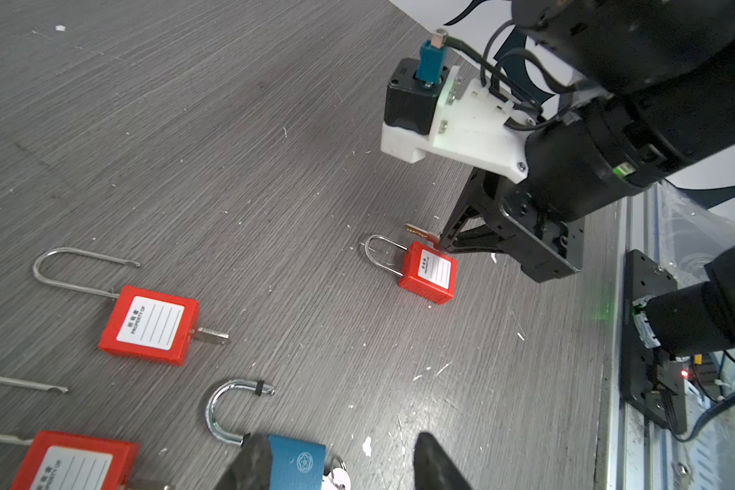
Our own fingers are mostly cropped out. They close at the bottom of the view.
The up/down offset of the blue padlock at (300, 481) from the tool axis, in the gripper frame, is 10.5 centimetres down.
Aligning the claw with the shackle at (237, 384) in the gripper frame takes 6.6 centimetres left and 7.0 centimetres down.
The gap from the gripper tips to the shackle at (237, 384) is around 13.7 centimetres.
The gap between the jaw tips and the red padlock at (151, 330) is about 15.4 centimetres.
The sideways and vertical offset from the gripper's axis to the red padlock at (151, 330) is 11.4 centimetres left and 3.1 centimetres down.
